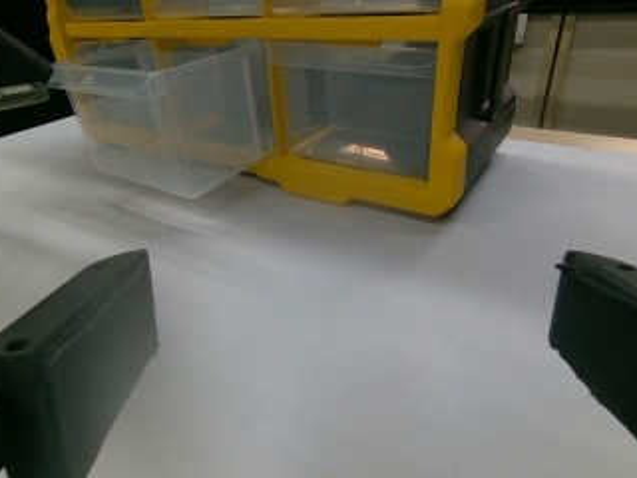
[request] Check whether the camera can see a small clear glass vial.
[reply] No
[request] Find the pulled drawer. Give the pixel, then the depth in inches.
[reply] x=162, y=110, 9.6 inches
